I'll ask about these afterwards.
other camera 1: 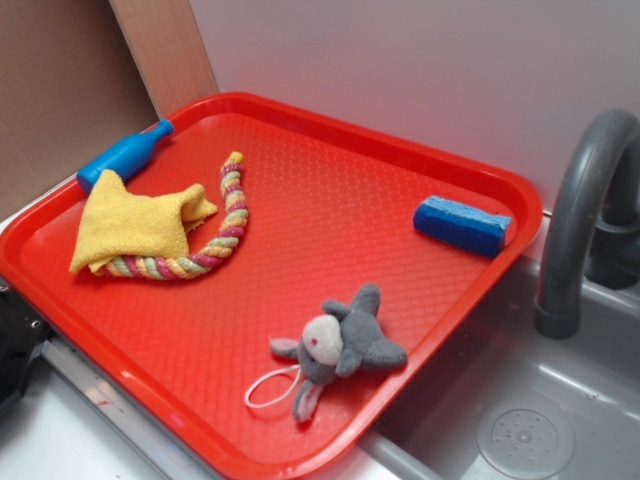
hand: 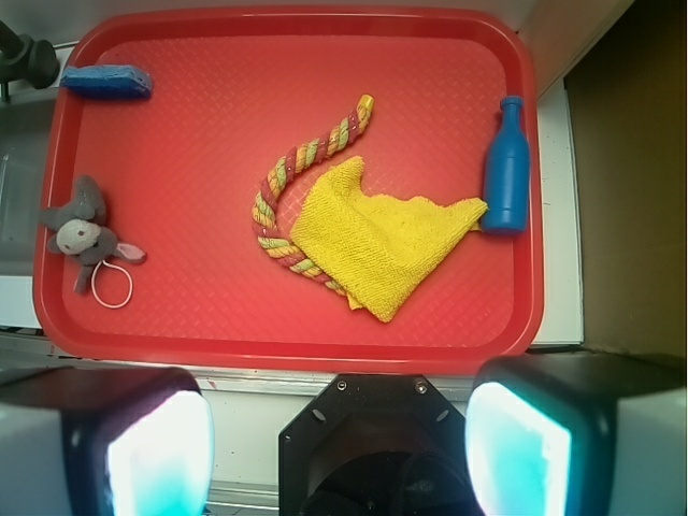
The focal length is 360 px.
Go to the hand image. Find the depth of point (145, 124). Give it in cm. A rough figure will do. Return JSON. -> {"answer_cm": 31}
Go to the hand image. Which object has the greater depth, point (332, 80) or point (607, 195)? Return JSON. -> {"answer": "point (332, 80)"}
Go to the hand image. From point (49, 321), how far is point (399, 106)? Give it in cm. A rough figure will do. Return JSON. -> {"answer_cm": 34}
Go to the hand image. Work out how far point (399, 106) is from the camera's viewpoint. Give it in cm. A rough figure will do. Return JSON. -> {"answer_cm": 30}
